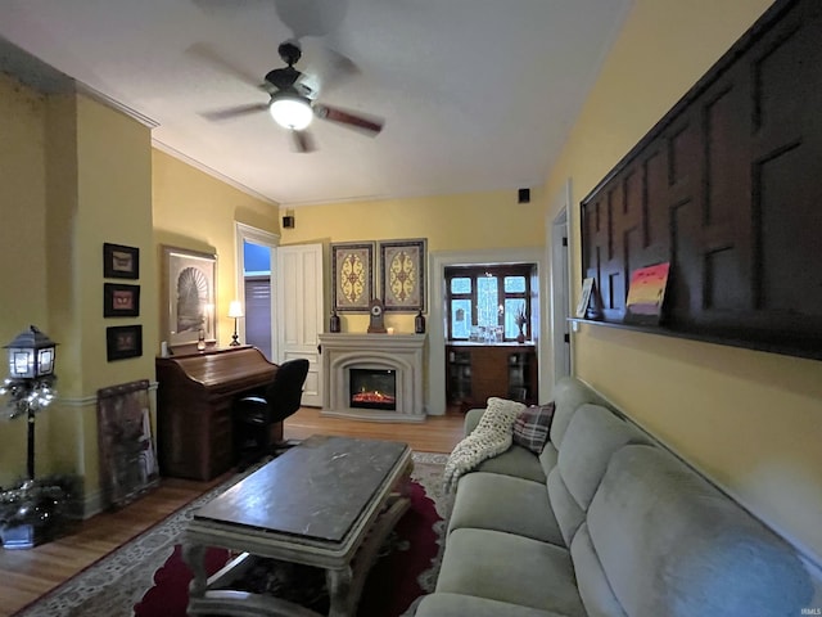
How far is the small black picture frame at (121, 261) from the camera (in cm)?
275.6
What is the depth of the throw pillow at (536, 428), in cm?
242.2
